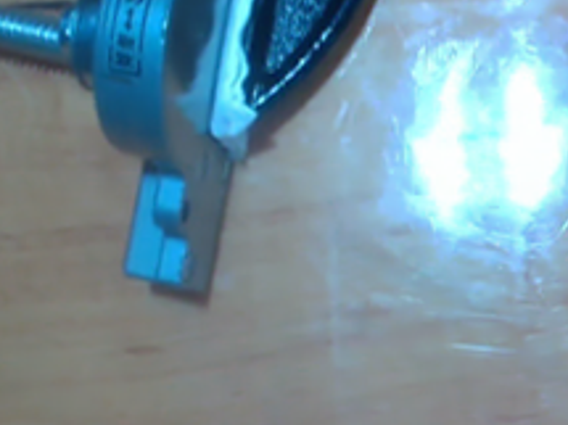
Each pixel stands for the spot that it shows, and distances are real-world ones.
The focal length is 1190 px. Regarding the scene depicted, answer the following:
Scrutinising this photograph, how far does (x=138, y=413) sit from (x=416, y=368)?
0.334 ft

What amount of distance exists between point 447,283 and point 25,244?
0.154 m

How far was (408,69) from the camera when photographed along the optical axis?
43.4 cm

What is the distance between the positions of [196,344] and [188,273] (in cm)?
3.5

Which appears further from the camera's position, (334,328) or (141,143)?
(334,328)

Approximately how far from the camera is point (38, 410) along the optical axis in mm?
452

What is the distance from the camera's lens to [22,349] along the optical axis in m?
0.454

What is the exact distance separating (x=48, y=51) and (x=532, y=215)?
17.8 cm

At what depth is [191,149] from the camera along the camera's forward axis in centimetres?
40.0

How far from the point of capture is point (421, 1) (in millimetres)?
435

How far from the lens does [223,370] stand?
0.439 m

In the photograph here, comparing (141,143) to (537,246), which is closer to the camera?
(141,143)

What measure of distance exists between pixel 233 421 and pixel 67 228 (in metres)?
0.092

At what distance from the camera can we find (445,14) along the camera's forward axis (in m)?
0.433

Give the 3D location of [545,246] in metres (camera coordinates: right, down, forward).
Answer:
(0.092, 0.012, 0.418)

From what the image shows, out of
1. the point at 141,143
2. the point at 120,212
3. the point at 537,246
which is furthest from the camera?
the point at 120,212

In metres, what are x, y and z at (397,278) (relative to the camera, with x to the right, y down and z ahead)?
(0.040, 0.023, 0.429)

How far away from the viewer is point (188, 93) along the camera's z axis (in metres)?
0.387

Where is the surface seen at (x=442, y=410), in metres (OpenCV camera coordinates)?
(0.056, 0.071, 0.422)

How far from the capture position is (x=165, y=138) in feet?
1.242

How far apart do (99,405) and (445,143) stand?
15.7 centimetres

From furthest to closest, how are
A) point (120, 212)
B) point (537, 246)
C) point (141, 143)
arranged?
point (120, 212) → point (537, 246) → point (141, 143)

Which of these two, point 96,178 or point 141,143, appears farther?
point 96,178
